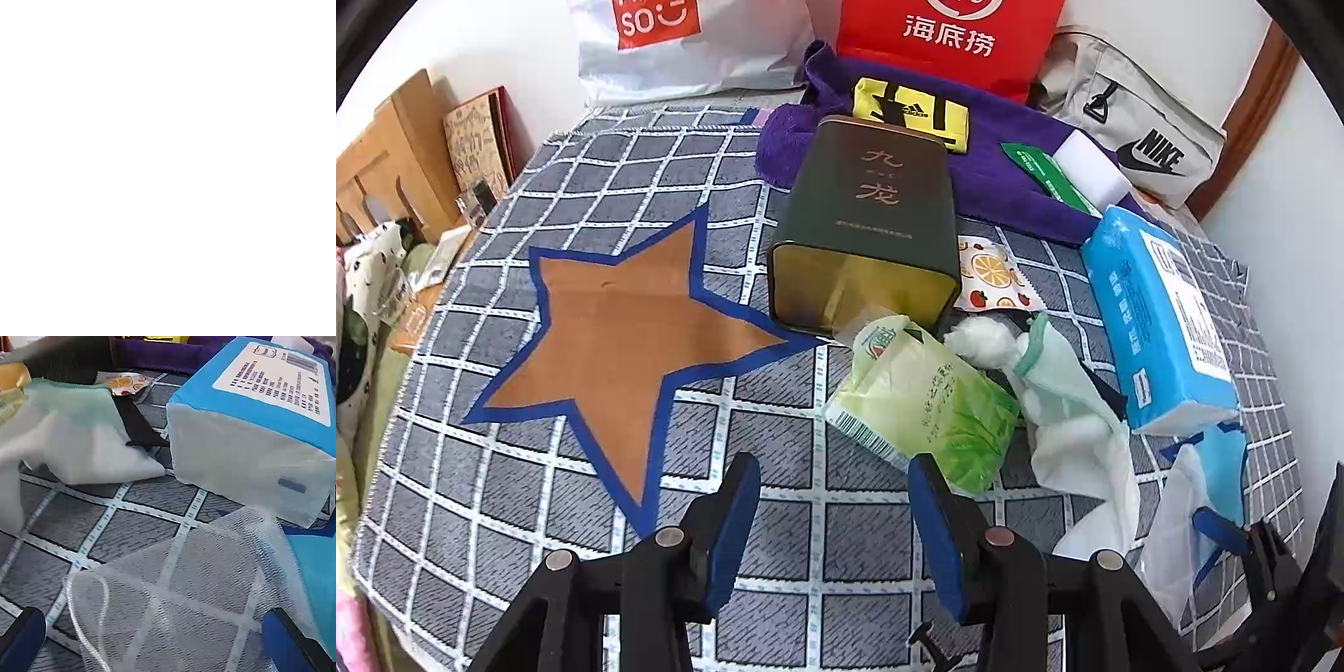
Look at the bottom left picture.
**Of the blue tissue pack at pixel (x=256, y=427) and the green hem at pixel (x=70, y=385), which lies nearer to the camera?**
The blue tissue pack

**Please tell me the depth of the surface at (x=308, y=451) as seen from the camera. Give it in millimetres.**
107 mm

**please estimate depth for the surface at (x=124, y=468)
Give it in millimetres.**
153 mm

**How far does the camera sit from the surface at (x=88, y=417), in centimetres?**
15.9 cm

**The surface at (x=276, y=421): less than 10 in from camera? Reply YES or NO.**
YES

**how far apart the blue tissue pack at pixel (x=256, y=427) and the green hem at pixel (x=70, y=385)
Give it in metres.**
0.142 m

